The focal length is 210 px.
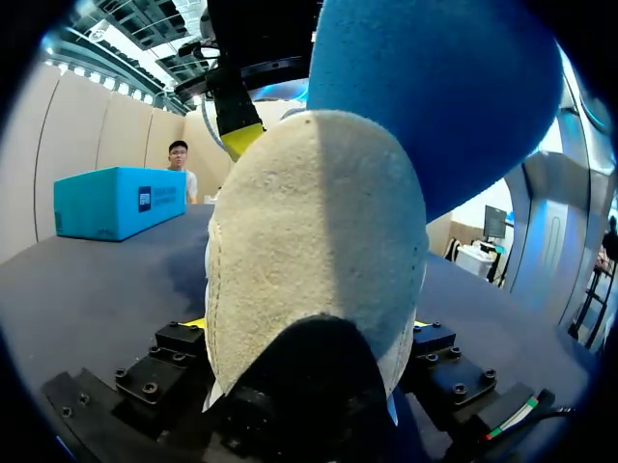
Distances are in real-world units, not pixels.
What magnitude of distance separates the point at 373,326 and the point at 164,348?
7.4 centimetres

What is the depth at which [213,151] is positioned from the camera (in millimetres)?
2152

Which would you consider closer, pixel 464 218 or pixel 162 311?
pixel 162 311

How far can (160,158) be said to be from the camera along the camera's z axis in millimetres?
2006

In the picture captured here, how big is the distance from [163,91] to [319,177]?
6404 millimetres

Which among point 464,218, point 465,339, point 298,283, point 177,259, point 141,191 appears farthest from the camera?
point 464,218

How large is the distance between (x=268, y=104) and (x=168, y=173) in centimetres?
209.1

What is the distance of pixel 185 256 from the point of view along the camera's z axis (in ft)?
0.86

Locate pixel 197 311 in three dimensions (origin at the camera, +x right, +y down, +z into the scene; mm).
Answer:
(-94, 64, 148)

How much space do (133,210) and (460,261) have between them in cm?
252.7

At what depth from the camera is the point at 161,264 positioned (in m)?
0.22

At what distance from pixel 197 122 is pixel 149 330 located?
113.10 inches

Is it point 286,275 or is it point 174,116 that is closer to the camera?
point 286,275

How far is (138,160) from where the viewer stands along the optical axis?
1.69 m

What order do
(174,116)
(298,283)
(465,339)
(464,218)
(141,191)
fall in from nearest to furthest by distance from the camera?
1. (298,283)
2. (465,339)
3. (141,191)
4. (174,116)
5. (464,218)

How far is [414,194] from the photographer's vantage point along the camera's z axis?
0.168 feet

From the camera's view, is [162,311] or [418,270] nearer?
[418,270]

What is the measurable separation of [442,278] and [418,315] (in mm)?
135

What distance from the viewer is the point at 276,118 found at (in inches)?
80.25

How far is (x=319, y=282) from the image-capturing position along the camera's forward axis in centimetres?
4.8

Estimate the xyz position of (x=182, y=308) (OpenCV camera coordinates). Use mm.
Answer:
(-109, 63, 147)

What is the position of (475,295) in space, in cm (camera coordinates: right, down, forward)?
(22.8, 8.0, 19.7)

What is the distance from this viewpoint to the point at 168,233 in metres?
0.35
